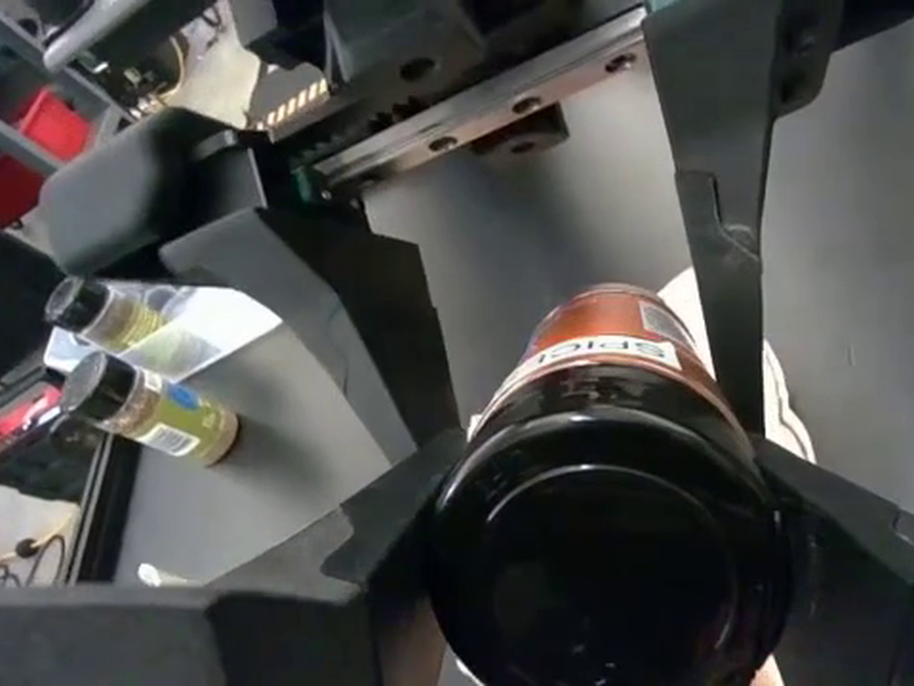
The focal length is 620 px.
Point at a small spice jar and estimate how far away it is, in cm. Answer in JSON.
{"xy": [120, 397], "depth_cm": 39.5}
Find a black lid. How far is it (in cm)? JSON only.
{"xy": [77, 302], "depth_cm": 45.7}
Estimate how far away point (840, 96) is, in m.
0.35
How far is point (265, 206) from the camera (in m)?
0.12
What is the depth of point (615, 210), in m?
0.39
